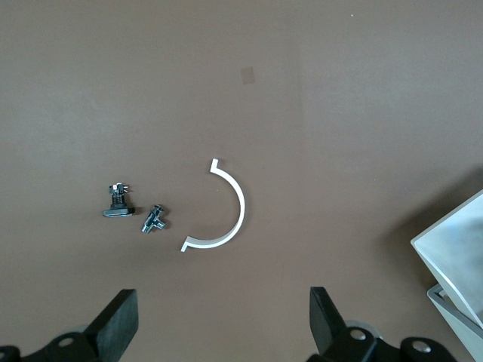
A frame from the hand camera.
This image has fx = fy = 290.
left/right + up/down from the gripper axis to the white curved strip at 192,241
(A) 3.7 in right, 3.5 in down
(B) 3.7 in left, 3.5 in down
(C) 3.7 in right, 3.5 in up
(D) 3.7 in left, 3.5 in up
B
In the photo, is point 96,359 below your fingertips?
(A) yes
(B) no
A
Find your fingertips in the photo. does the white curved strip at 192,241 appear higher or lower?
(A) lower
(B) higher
B
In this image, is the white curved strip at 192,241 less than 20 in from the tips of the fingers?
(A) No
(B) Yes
B
